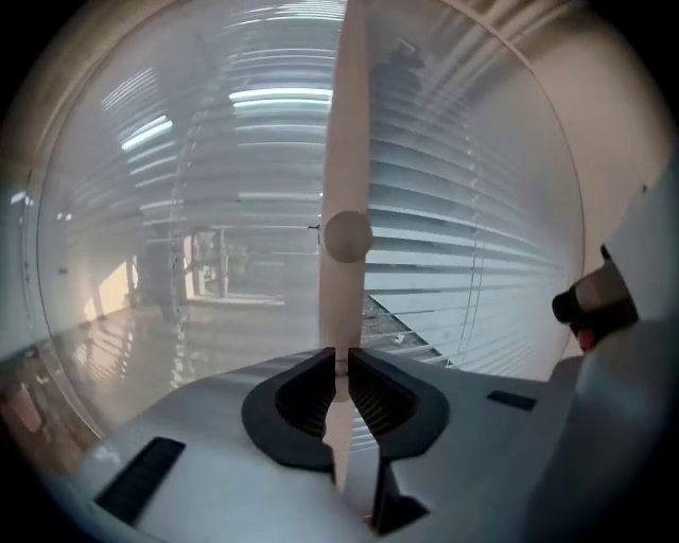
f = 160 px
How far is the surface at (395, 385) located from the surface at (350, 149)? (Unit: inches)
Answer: 5.8 inches
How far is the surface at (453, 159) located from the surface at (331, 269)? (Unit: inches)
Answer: 7.7 inches
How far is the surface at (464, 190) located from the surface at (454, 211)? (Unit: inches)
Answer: 1.4 inches
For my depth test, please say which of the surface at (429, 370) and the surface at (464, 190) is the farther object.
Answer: The surface at (464, 190)
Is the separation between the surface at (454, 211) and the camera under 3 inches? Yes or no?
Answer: No
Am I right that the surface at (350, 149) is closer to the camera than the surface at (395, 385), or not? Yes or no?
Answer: No
